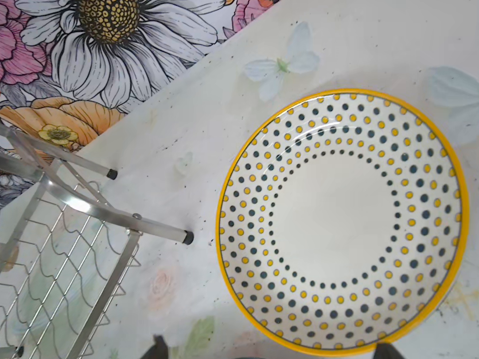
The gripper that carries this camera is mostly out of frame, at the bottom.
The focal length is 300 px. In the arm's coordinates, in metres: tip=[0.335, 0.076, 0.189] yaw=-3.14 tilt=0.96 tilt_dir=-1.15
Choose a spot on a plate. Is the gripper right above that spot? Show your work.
Plate: at (341, 214)
Going straight down, the gripper lands at: (388, 333)
Error right in the image ≈ -0.024 m
Error up in the image ≈ 0.092 m
Image right, in the arm's axes = (cos(yaw), sin(yaw)) = (cos(-3.14), sin(-3.14)) = (-1.000, -0.002)
Image up, in the arm's axes = (-sin(yaw), cos(yaw)) = (0.002, -1.000)
Move = error right × image right + error up × image up = -0.024 × (-1.000, -0.002) + 0.092 × (0.002, -1.000) = (0.024, -0.092) m
Goal = tip + move = (0.335, 0.076) + (0.024, -0.092) = (0.359, -0.016) m
Length of the move = √(0.024² + (-0.092)²) = 0.095 m
Lined up (within 0.02 m)? 0.095 ≥ 0.02, so no
